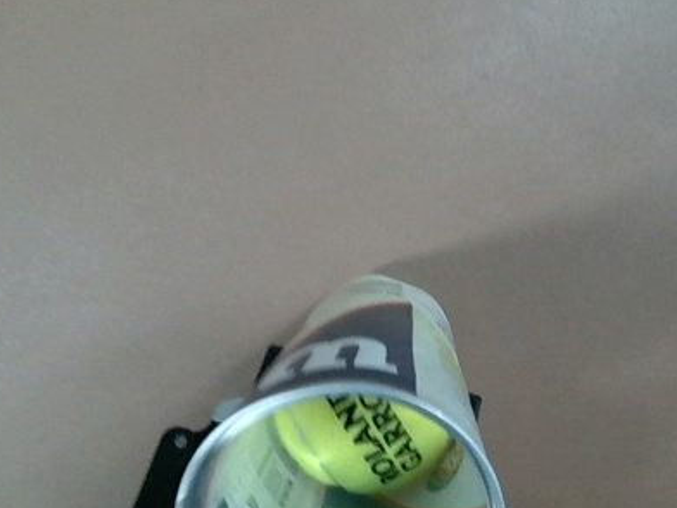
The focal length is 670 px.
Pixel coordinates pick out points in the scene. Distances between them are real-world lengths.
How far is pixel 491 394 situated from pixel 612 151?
5.50 inches

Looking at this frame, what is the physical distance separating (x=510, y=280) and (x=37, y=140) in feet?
0.81

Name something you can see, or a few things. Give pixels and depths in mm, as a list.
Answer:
- ball (363, 443): 199 mm

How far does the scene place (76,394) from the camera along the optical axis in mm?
359

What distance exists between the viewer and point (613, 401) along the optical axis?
1.114 feet

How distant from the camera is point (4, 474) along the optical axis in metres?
0.37

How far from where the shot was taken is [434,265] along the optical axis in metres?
0.34

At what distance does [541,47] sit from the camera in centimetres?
32.6

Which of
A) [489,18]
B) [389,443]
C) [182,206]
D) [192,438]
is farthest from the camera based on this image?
[182,206]

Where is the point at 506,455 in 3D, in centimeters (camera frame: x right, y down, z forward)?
(9.1, 10.8, 34.7)

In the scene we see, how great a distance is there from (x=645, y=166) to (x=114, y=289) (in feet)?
0.91

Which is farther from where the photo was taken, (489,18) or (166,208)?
(166,208)

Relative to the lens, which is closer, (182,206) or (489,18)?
(489,18)

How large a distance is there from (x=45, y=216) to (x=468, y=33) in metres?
0.23

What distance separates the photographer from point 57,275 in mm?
355

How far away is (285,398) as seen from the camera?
6.08 inches

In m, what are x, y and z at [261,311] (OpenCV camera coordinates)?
(-0.039, 0.031, 0.351)

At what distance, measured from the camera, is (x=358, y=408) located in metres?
0.20
